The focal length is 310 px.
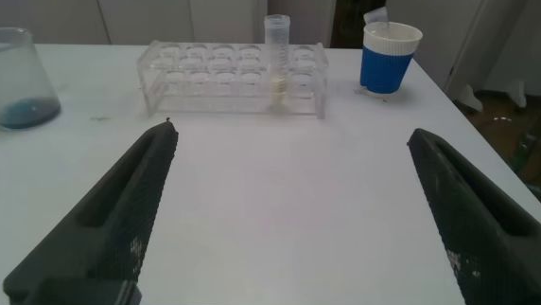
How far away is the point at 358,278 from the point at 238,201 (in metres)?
0.128

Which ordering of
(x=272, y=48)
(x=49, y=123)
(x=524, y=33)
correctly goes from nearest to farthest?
(x=272, y=48) < (x=49, y=123) < (x=524, y=33)

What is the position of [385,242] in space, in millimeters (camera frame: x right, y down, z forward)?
(101, 79, 270)

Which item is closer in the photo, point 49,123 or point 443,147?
point 443,147

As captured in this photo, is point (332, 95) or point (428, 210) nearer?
point (428, 210)

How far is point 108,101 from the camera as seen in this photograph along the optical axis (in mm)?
440

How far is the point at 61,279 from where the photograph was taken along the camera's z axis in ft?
0.207

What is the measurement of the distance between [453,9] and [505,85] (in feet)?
2.504

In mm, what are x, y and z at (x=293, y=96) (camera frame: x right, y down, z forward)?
(32, -77, 423)

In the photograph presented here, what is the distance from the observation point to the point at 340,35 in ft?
8.467

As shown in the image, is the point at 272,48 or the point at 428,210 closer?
the point at 428,210

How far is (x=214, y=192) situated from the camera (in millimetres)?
310

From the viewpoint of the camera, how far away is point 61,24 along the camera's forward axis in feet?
4.096

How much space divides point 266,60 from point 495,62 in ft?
6.255

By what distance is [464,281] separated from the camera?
87 mm

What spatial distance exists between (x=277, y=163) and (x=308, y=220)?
3.25 inches

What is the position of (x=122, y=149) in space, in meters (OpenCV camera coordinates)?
(-0.175, -0.004, 0.361)

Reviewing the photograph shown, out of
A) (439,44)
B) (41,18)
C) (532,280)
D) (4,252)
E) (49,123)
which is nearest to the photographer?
(532,280)

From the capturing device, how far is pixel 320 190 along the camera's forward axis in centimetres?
31.5

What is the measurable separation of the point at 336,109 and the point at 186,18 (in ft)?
3.646

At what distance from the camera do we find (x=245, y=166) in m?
0.341

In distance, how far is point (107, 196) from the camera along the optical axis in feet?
0.280

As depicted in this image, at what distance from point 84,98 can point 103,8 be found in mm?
1111
